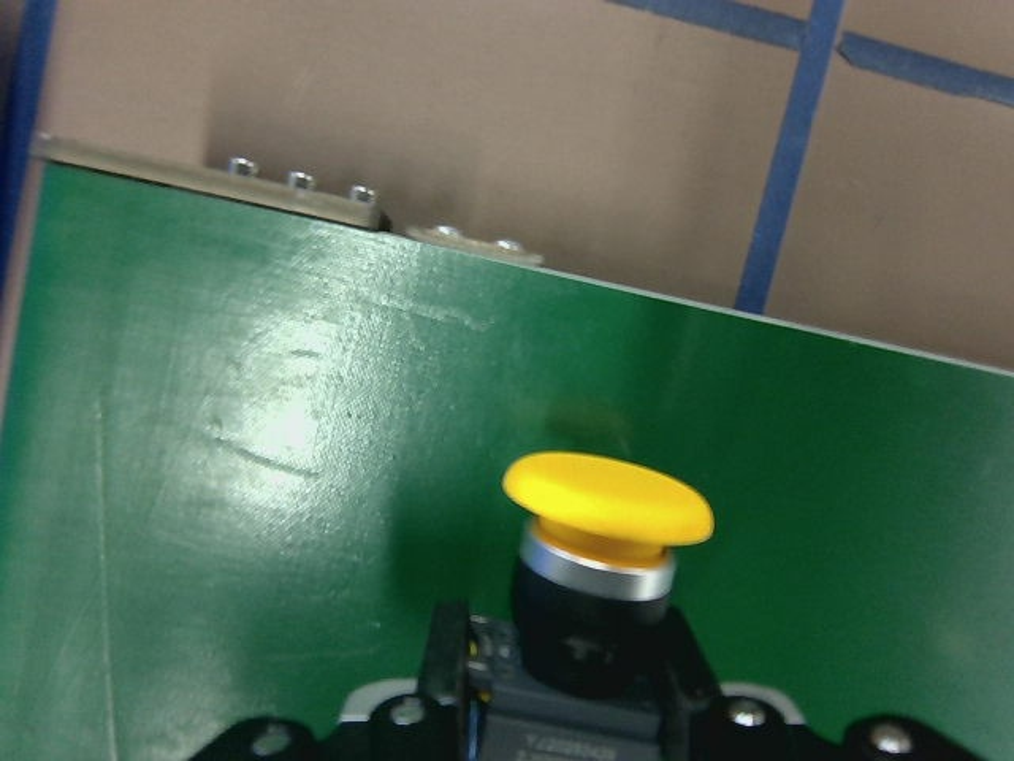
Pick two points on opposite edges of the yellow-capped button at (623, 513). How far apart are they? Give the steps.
True span: about 4.1 cm
Opposite edges: (503, 486), (710, 534)
Span in pixels = sqrt((710 - 503)^2 + (534 - 486)^2) = 212 px
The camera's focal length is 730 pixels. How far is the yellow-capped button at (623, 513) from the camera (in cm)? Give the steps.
Depth = focal length * true span / span in pixels = 730 * 4.1 / 212 = 14.1 cm
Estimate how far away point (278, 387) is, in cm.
17.2
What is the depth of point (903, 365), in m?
0.177
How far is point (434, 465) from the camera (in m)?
0.176
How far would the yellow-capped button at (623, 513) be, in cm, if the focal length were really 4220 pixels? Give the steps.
Depth = focal length * true span / span in pixels = 4220 * 4.1 / 212 = 81.6 cm
